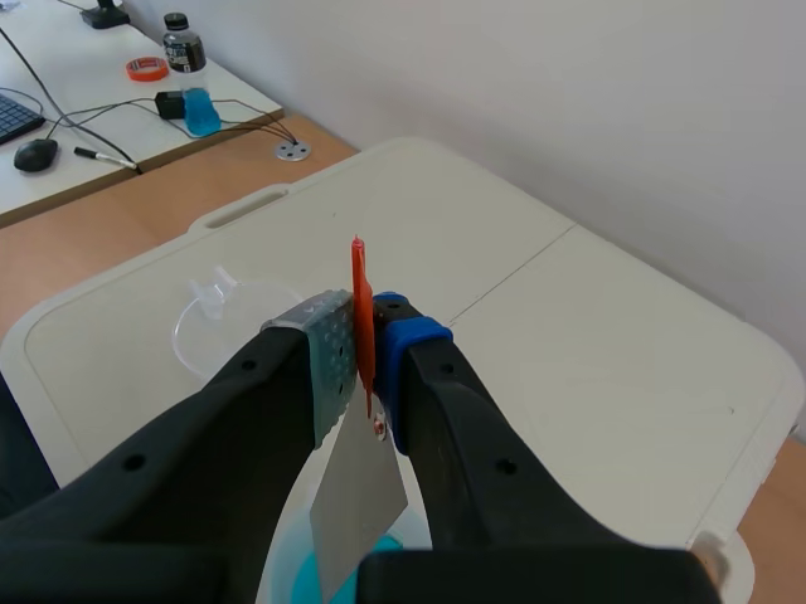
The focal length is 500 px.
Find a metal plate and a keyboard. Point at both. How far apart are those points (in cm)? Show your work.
Metal plate: pixel (286, 151), depth ≈ 102.3 cm
Keyboard: pixel (23, 125), depth ≈ 98.1 cm
Offset in the image plane ≈ 52.6 cm
Depth offset = 102.3 - 98.1 = 4.2 cm
Distance = √(offset in the image plane² + depth offset²) = √(52.6² + 4.2²) = 52.8 cm
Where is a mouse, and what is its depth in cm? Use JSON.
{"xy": [34, 156], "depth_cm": 91.3}
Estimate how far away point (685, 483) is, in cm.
37.8
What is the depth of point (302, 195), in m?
0.586
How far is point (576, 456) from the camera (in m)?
0.390
